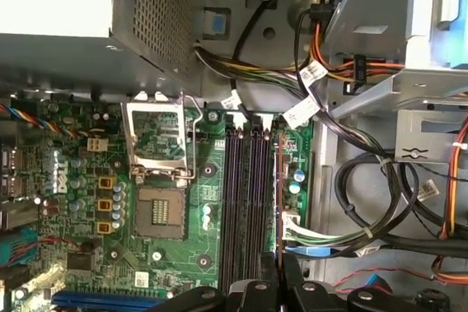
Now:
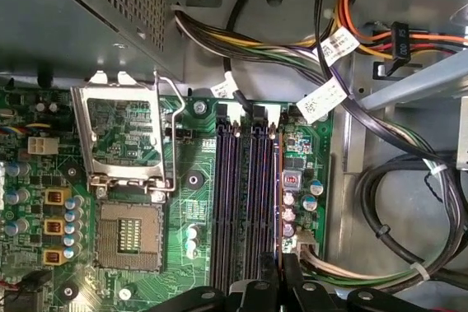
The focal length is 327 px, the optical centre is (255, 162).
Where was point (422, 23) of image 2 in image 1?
[378, 53]
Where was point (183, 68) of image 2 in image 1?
[200, 87]
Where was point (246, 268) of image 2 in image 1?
[247, 237]
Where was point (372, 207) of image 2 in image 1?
[343, 191]
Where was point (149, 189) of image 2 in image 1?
[175, 177]
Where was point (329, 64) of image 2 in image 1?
[308, 85]
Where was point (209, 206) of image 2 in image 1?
[220, 190]
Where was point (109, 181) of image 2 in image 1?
[146, 171]
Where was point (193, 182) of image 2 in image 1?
[207, 172]
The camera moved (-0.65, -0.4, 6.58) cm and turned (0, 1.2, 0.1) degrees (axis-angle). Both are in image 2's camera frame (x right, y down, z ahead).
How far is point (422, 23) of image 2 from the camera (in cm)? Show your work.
In image 1: (378, 53)
Lens distortion: small
With the camera's turn undone = (378, 53) rotated by (0, -1.2, -0.1) degrees = (370, 54)
Parallax in x = 370 - 422 = -52 px
Pixels from centre = 370 - 255 = 115 px
Depth = (focal length * move right - pixels from centre * move ahead) / parallax = (327 * (-0.65) - 115 * 6.58) / (-52) = (-212.55 - 756.7) / (-52) = -969.25 / (-52) = 18.6 cm
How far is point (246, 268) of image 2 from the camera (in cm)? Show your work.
In image 1: (247, 237)
Lens distortion: small
With the camera's turn undone = (247, 237) rotated by (0, -1.2, -0.1) degrees = (240, 237)
Parallax in y = 237 - 268 = -31 px
Pixels from centre = 237 - 162 = 75 px
Depth = (focal length * move down - pixels from centre * move ahead) / parallax = (327 * (-0.4) - 75 * 6.58) / (-31) = (-130.8 - 493.5) / (-31) = -624.3 / (-31) = 20.1 cm
